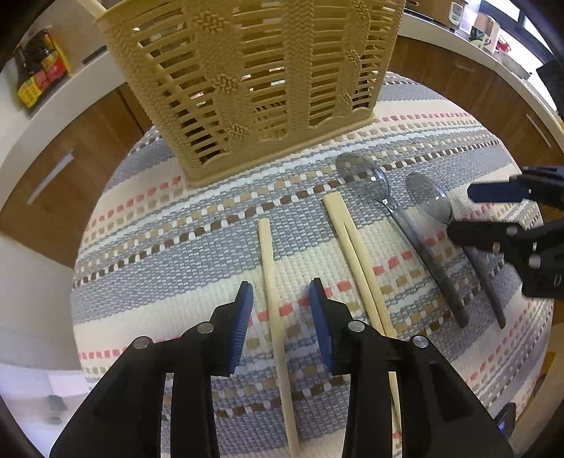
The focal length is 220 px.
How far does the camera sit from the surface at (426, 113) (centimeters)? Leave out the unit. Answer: 18.5
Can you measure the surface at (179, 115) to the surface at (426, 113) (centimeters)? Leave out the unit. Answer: 25.7
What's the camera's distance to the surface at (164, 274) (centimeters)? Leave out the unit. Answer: 13.4
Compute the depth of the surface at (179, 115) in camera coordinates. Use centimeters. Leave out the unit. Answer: 9.9
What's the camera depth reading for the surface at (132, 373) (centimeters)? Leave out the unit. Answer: 4.7
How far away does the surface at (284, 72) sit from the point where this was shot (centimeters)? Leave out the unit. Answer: 9.9
